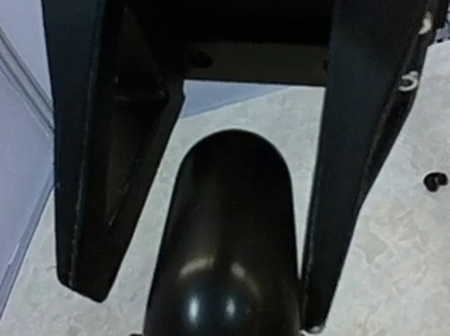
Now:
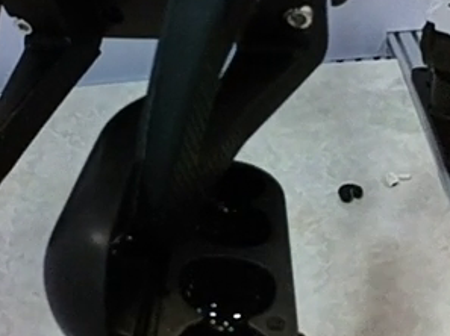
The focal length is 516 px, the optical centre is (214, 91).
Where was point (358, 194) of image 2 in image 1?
[443, 181]
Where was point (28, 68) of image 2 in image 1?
moved
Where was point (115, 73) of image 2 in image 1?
[192, 105]
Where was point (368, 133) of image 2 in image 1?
[444, 118]
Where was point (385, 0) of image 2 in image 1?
out of view
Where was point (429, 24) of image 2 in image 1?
out of view
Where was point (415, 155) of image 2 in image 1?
out of view
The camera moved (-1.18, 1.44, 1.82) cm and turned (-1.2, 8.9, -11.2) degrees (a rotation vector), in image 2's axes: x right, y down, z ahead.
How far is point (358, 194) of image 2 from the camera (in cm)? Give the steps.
Same point in image 1: (443, 181)
Lens distortion: too large to triangulate
Depth ~ 54.6 cm
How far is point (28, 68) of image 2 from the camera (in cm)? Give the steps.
Same point in image 1: it moved, so can't triangulate
Depth ~ 13.4 cm
